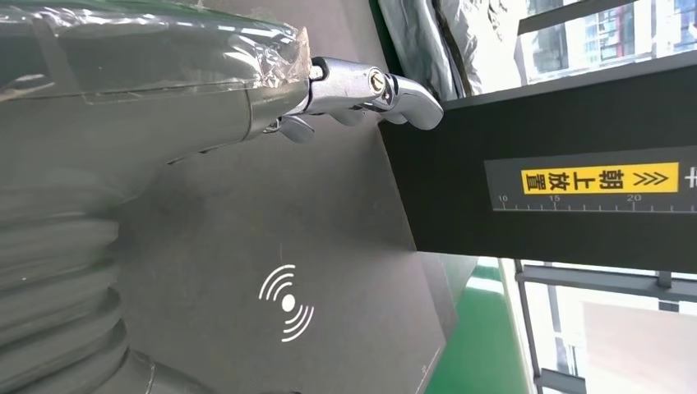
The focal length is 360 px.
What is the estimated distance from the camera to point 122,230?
14.2 centimetres
